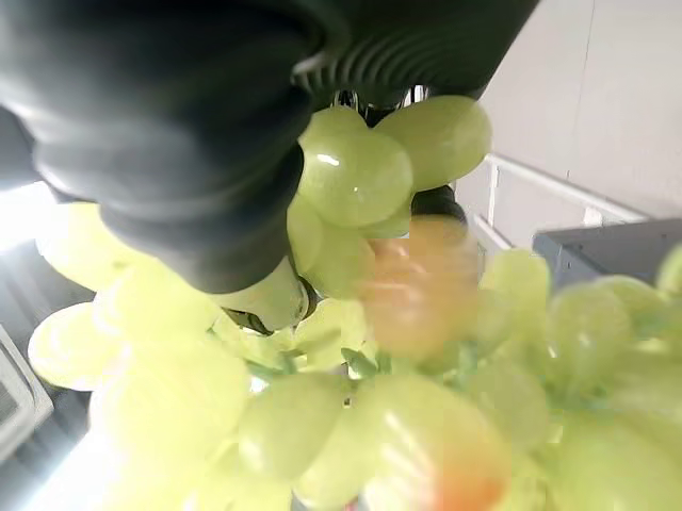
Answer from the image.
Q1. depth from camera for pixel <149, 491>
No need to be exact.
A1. 3 inches

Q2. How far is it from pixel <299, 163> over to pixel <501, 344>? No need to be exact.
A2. 3 inches

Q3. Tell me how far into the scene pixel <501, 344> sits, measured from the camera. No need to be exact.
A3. 3 inches

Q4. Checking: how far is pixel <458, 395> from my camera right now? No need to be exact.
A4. 3 inches

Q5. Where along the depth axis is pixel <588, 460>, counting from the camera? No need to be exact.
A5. 3 inches

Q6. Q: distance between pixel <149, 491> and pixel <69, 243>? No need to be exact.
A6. 2 inches

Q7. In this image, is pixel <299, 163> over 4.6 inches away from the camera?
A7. no

